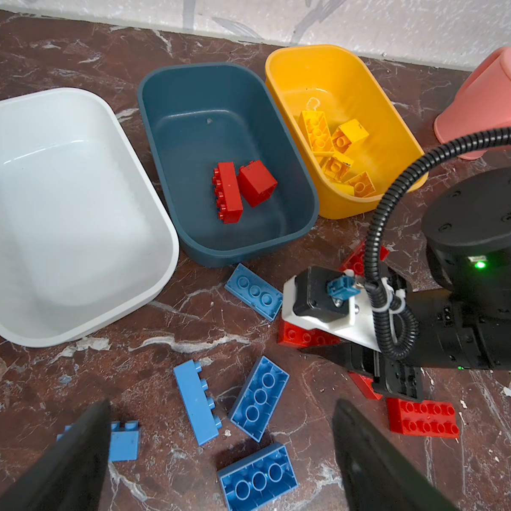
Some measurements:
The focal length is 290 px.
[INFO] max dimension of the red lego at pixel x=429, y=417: 6.9 centimetres
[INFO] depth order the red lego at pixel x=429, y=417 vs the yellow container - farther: The yellow container
